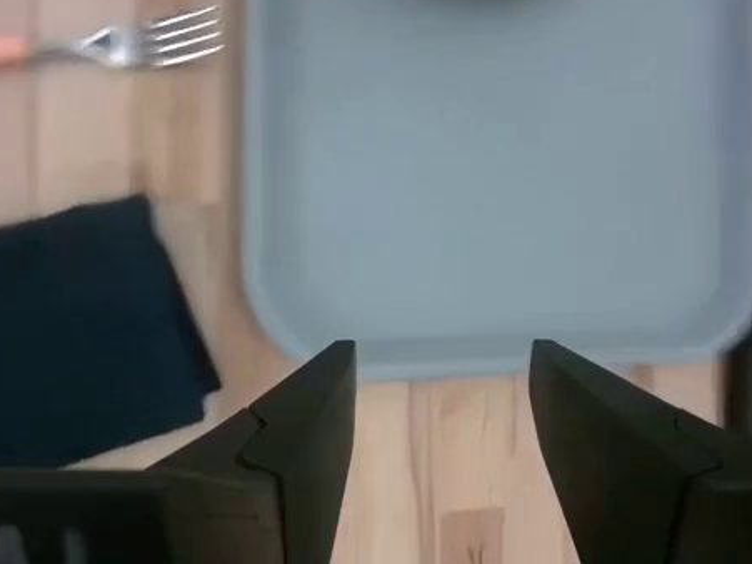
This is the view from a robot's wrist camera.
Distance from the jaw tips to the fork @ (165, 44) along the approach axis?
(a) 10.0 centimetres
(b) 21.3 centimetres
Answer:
(b)
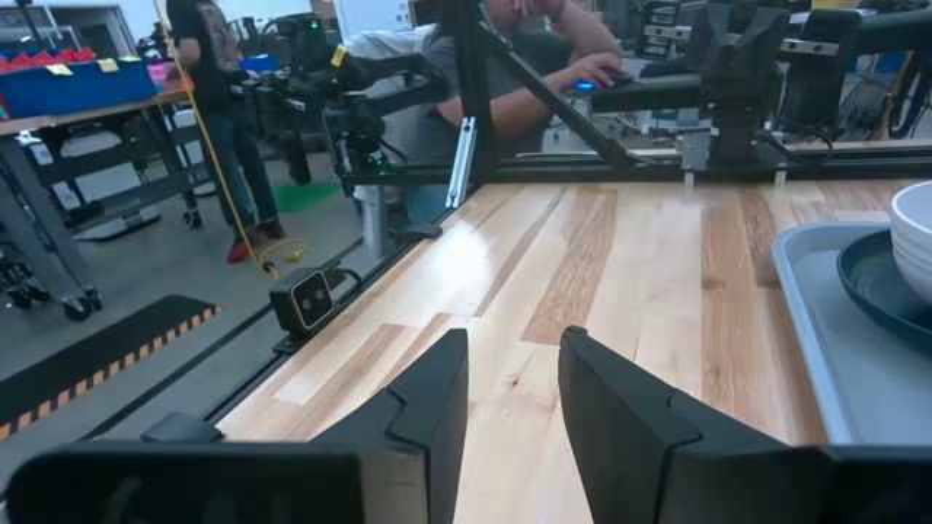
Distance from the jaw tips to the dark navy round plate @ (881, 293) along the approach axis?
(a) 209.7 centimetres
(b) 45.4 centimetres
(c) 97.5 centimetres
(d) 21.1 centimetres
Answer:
(d)
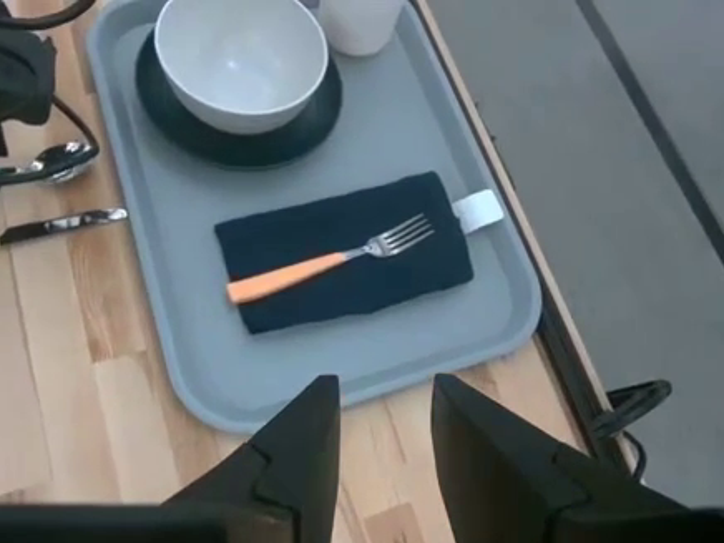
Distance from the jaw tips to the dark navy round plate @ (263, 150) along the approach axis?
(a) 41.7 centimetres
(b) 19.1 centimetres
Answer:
(a)
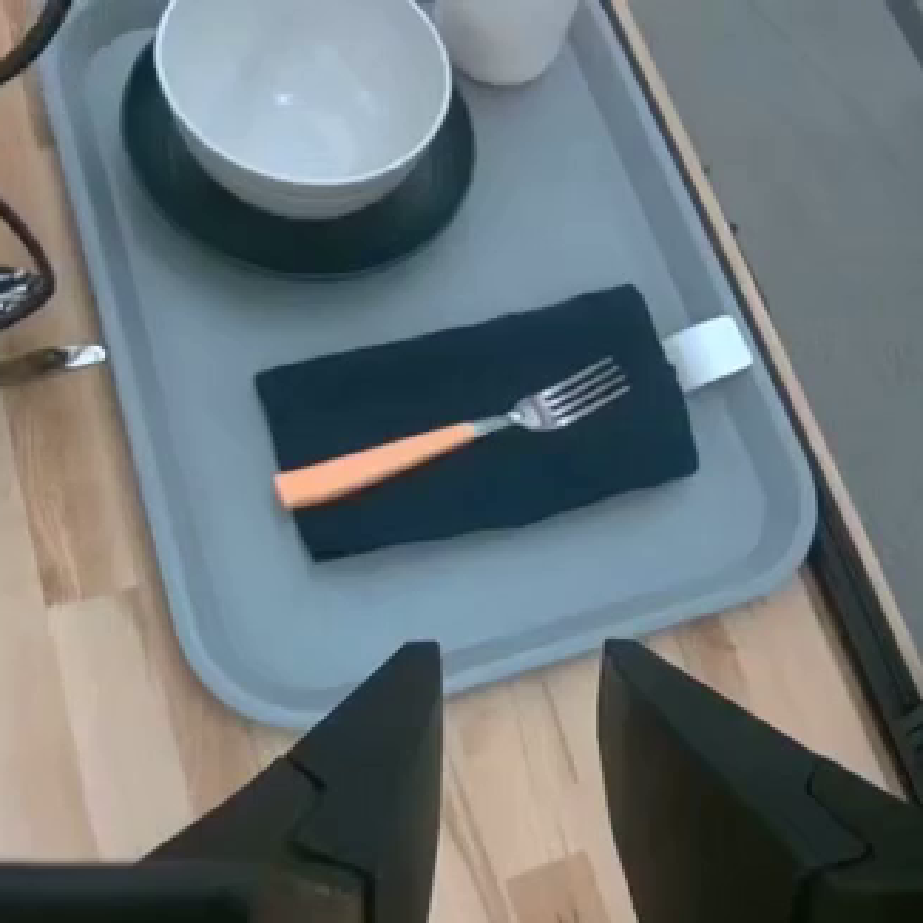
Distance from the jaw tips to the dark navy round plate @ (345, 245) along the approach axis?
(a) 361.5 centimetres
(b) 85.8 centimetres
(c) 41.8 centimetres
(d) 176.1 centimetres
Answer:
(c)
